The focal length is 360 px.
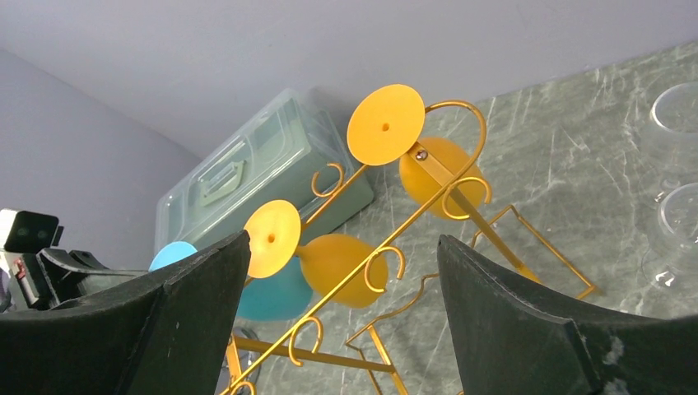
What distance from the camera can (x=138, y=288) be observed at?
8.7 cm

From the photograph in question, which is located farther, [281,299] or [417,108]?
[281,299]

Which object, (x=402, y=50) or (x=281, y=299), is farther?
(x=402, y=50)

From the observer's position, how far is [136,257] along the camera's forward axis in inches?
33.50

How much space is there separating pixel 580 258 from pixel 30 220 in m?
0.646

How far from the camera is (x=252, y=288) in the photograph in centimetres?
34.3

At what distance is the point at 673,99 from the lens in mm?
496

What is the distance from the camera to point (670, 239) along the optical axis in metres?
0.436

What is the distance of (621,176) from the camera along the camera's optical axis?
1.619 ft

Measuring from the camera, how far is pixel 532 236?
20.73 inches

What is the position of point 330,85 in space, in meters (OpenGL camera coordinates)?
(-0.049, 0.218, -0.704)

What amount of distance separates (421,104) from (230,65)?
1.742ft

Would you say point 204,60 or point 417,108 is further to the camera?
point 204,60

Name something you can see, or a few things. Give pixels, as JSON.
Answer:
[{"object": "wine glass rack", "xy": [436, 167]}]

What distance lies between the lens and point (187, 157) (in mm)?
1008

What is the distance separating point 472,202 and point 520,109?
0.377 m

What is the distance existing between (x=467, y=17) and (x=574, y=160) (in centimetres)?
27.0

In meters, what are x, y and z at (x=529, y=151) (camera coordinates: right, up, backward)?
(0.286, 0.072, -0.583)
